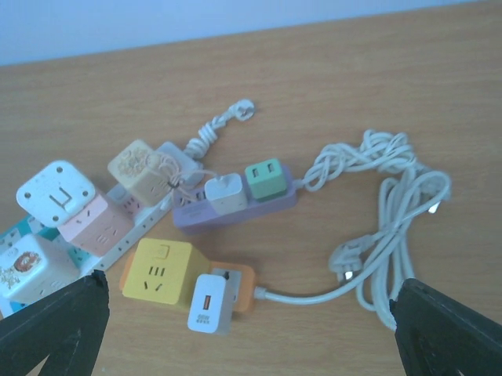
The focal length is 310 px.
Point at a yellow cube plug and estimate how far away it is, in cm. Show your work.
Location: (165, 272)
Opposite edges: (131, 264), (197, 278)
Size in the image = √((197 − 131)² + (278 − 264)²) = 67 px
Physical size ≈ 6.6 cm
Depth = focal length × physical size / size in the image = 310 × 6.6 / 67 = 30.5 cm
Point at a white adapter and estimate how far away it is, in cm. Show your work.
Location: (225, 193)
Opposite edges: (207, 199), (244, 189)
Size in the image = √((244 − 207)² + (199 − 189)²) = 38 px
Physical size ≈ 4.3 cm
Depth = focal length × physical size / size in the image = 310 × 4.3 / 38 = 35.1 cm
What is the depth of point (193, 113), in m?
0.519
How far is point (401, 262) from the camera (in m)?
0.321
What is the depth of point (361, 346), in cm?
30.7
